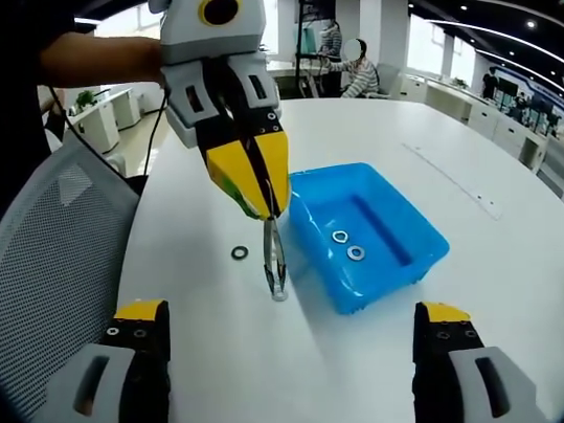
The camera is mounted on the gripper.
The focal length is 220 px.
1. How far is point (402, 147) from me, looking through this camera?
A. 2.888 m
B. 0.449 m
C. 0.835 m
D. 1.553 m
B
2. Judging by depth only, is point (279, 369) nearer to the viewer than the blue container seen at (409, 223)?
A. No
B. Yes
B
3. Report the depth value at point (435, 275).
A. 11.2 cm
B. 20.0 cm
B
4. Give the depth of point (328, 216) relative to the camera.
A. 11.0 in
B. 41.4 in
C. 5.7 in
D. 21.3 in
A
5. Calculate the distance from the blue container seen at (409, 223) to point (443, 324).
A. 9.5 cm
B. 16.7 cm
B
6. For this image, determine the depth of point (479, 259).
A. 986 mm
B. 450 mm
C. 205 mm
C
